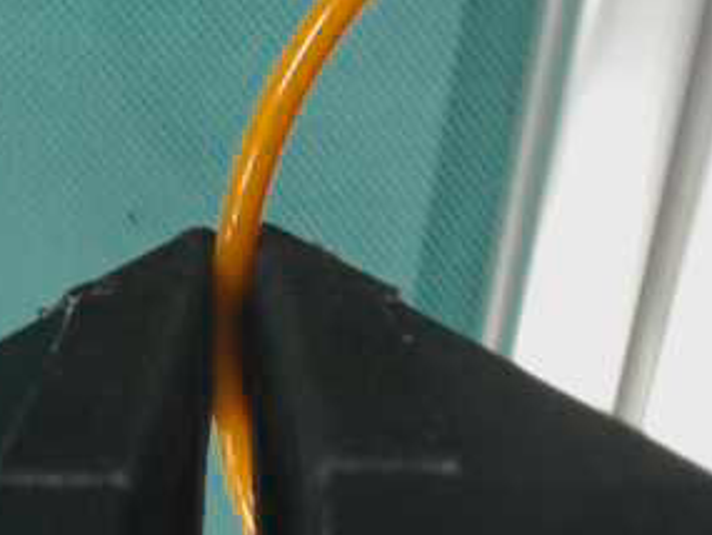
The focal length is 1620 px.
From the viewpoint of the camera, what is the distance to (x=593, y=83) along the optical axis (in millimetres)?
205

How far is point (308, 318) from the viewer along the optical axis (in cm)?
11.8

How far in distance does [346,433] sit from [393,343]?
19 millimetres

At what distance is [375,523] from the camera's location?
0.083 m

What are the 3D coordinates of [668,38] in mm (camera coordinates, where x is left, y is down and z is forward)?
(-38, -28, 203)

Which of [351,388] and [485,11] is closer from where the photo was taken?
[351,388]

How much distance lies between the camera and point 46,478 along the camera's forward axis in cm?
8.5

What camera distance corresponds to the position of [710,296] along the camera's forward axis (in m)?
0.219

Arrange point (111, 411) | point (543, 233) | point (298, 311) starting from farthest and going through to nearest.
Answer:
point (543, 233) > point (298, 311) > point (111, 411)

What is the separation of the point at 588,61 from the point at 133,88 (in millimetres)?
67

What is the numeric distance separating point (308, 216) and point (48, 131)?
0.133 ft

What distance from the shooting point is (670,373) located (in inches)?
8.83

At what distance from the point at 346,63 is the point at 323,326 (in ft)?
0.394

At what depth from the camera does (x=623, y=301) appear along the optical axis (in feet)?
0.718

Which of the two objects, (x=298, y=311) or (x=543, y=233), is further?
(x=543, y=233)

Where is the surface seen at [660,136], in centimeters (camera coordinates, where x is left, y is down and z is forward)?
(-3.8, -1.7, 20.8)

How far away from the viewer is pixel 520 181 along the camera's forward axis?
8.95 inches

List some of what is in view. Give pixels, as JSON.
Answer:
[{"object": "rubber", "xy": [248, 198]}]
